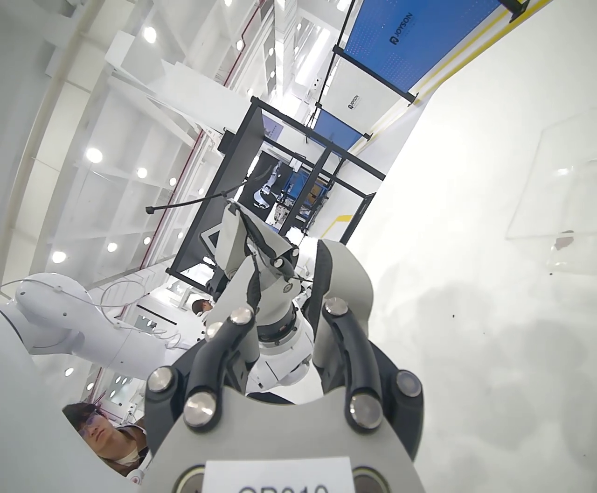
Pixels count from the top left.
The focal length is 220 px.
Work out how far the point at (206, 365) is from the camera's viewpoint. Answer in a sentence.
The depth is 0.07 m.
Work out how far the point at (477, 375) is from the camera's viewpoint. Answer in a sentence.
The depth is 0.16 m.
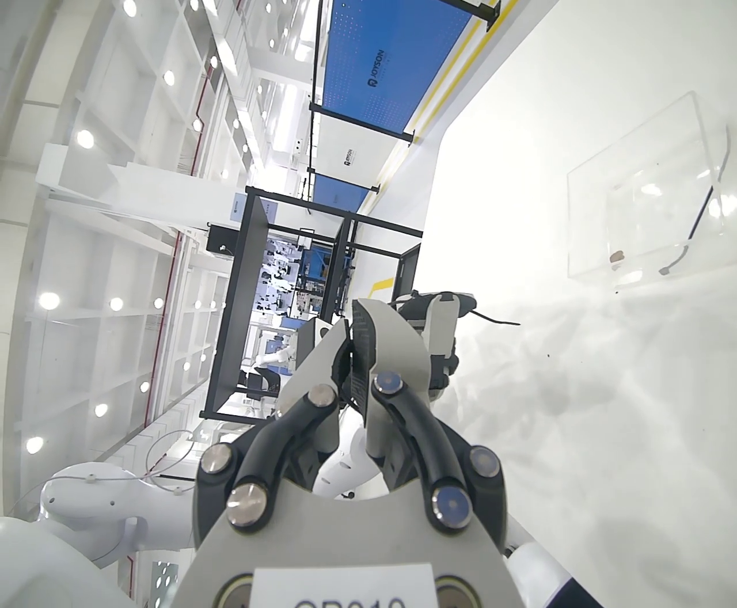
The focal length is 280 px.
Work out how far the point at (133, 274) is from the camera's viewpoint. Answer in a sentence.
The depth is 3.53 m.
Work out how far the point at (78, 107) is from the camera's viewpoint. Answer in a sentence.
The depth is 2.17 m.
